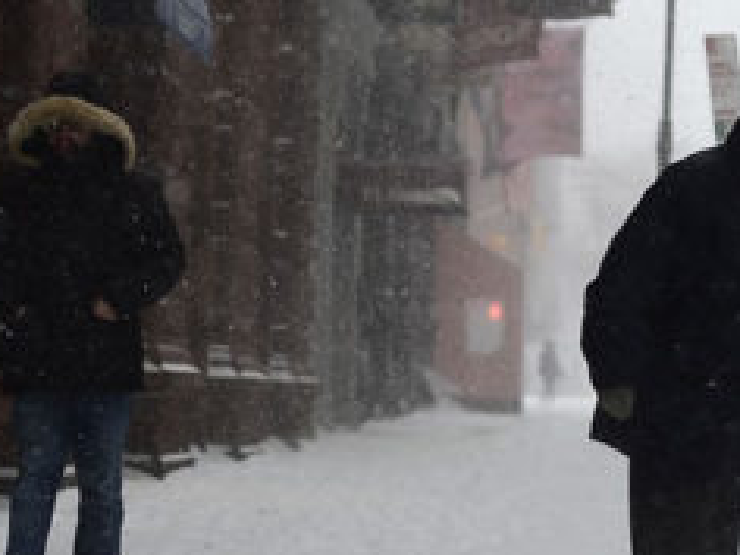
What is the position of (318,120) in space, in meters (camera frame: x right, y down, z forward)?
(-0.62, -1.88, 25.57)

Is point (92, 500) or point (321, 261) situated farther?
point (321, 261)

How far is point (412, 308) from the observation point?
41761 mm

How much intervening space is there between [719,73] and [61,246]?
22.0 ft

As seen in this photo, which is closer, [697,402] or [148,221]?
[697,402]

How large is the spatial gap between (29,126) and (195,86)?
34.1 ft

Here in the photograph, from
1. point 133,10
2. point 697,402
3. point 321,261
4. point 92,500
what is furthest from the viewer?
point 321,261

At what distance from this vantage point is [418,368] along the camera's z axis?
4340 centimetres

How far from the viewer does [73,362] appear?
7.84 metres

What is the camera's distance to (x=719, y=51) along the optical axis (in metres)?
13.7

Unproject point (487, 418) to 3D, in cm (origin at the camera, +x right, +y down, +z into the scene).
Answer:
(239, 288, 4385)

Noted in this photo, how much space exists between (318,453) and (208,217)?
13.9ft

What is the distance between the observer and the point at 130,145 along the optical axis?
26.9ft

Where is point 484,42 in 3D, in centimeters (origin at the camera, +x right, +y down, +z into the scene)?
(172, -354, 3236)

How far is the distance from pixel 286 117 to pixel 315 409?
15.8ft

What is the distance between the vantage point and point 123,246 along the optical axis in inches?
313

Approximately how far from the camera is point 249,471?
18177 mm

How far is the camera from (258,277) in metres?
22.2

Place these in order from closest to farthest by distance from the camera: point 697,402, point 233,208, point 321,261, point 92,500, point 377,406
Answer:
1. point 697,402
2. point 92,500
3. point 233,208
4. point 321,261
5. point 377,406

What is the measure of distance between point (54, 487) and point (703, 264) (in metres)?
2.93

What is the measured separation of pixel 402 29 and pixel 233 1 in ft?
48.4

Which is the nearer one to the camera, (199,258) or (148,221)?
(148,221)

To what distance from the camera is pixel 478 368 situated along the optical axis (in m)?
51.5
